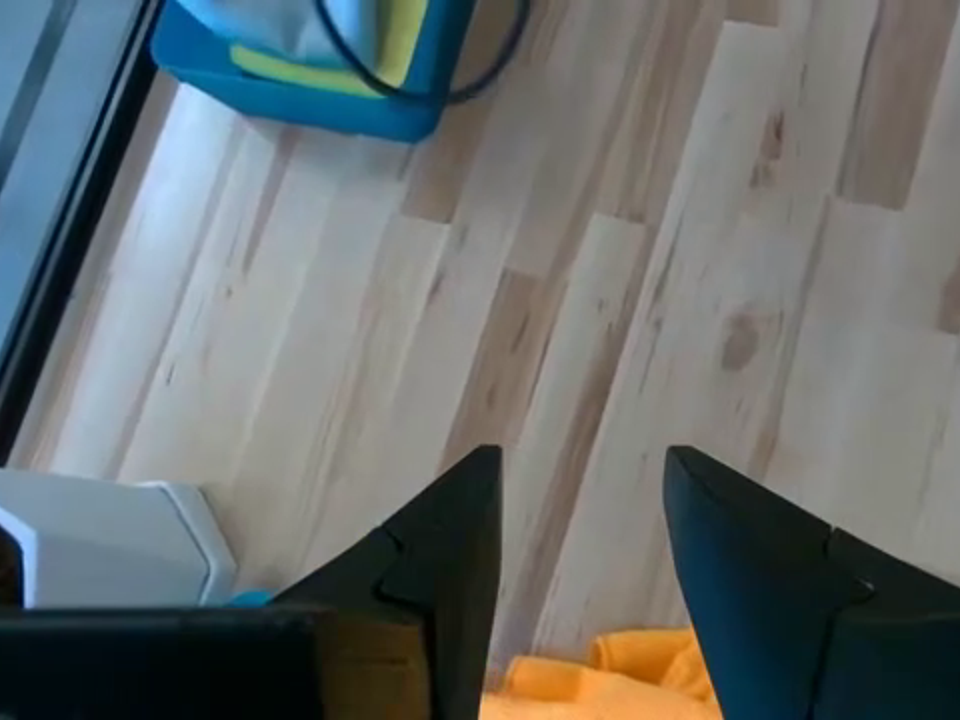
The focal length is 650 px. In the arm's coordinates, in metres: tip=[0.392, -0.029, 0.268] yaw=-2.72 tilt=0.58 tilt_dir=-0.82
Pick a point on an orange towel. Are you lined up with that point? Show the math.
Orange towel: at (639, 681)
Spot straight below the gripper: (652, 489)
Offset right in the picture ~ -0.010 m
Offset up in the picture ~ -0.101 m
Picture right, in the arm's axes = (cos(yaw), sin(yaw)) = (cos(-2.72), sin(-2.72)) = (-0.912, -0.409)
Picture up, in the arm's axes = (-sin(yaw), cos(yaw)) = (0.409, -0.912)
Move = offset right * picture right + offset up * picture up = -0.010 * (-0.912, -0.409) + (-0.101) * (0.409, -0.912) = (-0.032, 0.096) m
New position = tip + move = (0.392, -0.029) + (-0.032, 0.096) = (0.360, 0.067) m
Distance to move = sqrt((-0.032)**2 + 0.096**2) = 0.101 m
Lined up (within 0.02 m)? 0.101 >= 0.02, so no
